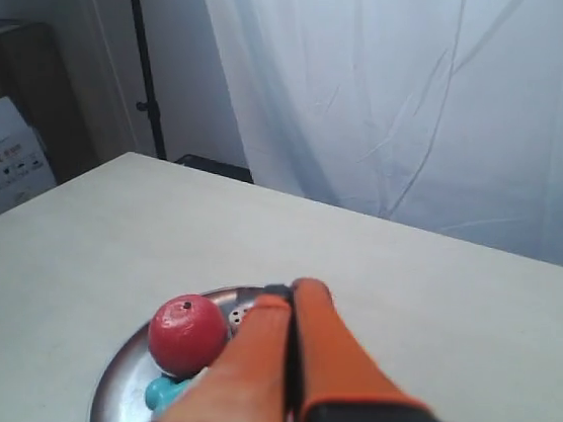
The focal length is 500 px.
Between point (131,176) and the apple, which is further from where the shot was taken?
point (131,176)

